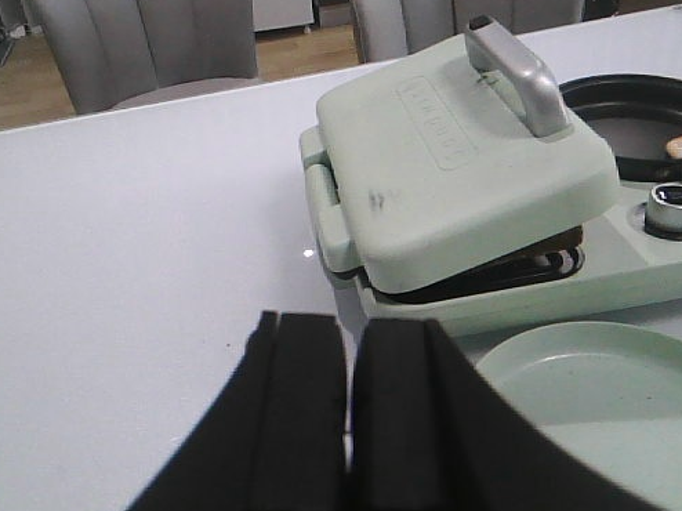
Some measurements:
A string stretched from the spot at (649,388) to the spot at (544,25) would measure 108.0 centimeters.
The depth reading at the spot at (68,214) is 66.0 centimeters.
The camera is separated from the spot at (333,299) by 52.3 centimeters.
